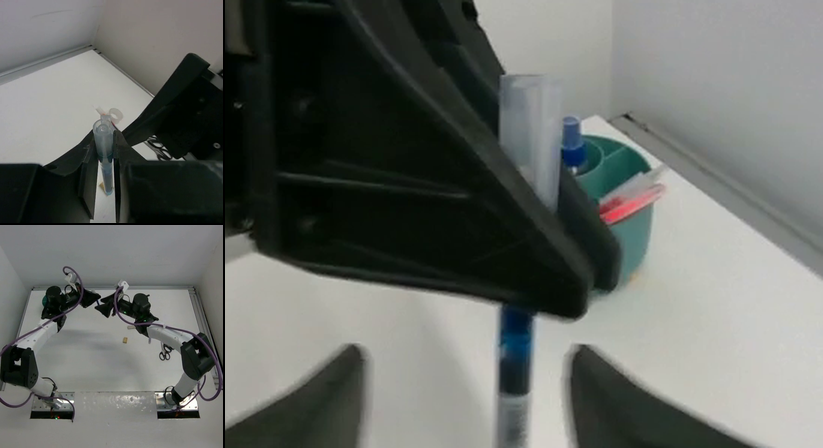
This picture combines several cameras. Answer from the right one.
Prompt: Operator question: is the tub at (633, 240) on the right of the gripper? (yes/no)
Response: yes

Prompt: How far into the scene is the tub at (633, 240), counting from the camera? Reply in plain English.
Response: The z-distance from the camera to the tub at (633, 240) is 50.4 cm.

